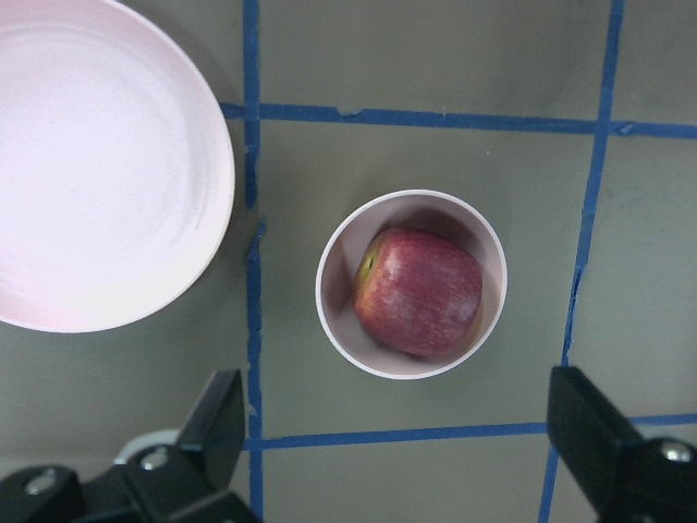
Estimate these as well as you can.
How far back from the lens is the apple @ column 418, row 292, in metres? 0.293
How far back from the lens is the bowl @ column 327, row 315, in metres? 0.310
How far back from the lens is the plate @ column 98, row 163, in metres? 0.313
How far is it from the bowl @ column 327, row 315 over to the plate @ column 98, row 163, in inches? 6.6
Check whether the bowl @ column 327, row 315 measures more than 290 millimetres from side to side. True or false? False
